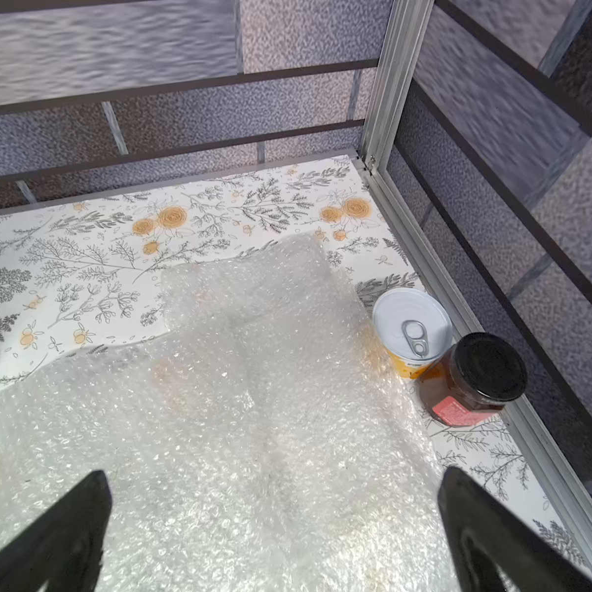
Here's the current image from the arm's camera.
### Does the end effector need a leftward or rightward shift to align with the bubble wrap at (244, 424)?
Left.

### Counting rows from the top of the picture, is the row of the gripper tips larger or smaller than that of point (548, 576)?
Smaller.

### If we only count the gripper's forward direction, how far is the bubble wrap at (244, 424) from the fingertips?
16.5 cm.

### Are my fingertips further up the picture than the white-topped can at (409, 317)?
No.

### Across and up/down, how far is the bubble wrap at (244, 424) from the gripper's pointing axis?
2.6 cm left, 14.8 cm down.

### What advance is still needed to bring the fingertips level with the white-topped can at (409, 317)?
22.1 cm.

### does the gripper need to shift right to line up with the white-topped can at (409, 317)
Yes.

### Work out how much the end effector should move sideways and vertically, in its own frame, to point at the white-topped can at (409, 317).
13.4 cm right, 7.2 cm down.

